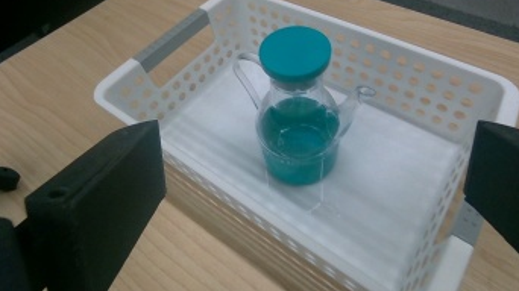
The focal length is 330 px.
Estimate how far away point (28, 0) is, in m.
1.034
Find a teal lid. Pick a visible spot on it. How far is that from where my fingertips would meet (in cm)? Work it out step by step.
Where the fingertips would meet: at (310, 135), depth ≈ 11.2 cm
Teal lid: at (295, 50), depth ≈ 19.3 cm
Forward = object depth - fingertip depth = 19.3 - 11.2 = 8.1 cm
Right of the fingertips ≈ -0.2 cm
Down from the fingertips ≈ -4.4 cm
Straight-line distance = √(forward² + right² + down²) = √(8.1² + (-0.2)² + (-4.4)²) = 9.2 cm
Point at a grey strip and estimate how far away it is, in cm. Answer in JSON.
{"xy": [163, 46], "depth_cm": 27.8}
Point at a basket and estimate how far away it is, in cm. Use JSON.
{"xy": [357, 223], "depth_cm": 24.5}
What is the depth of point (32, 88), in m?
0.362
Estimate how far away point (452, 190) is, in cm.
22.1
